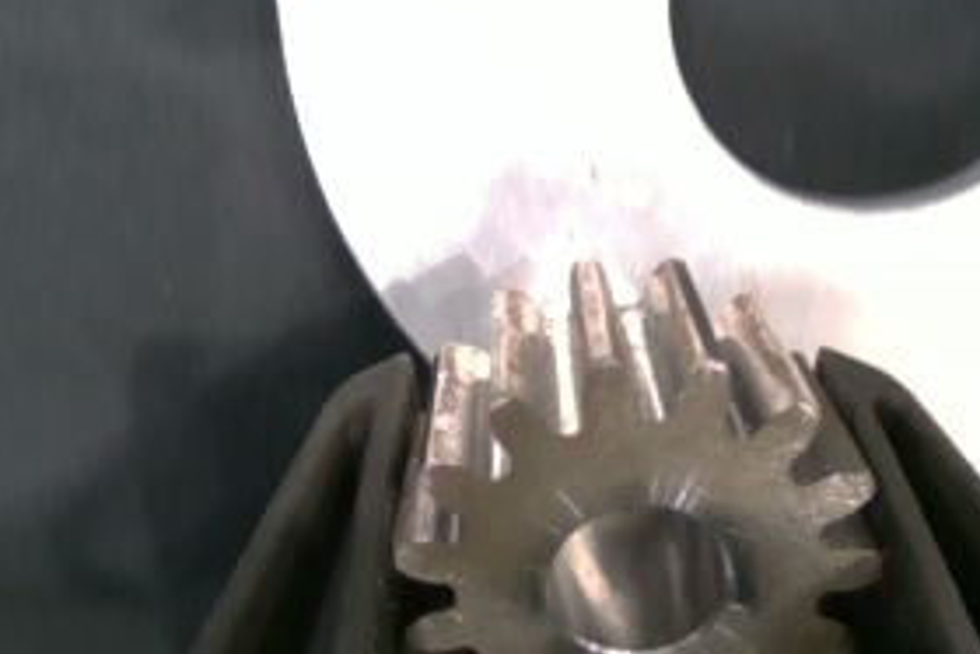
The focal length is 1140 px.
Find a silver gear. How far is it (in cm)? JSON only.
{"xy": [635, 557], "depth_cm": 9.9}
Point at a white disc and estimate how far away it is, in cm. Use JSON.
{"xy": [526, 75], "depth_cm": 13.0}
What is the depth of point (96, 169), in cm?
13.7
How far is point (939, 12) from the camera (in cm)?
12.9
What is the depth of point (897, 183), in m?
0.14
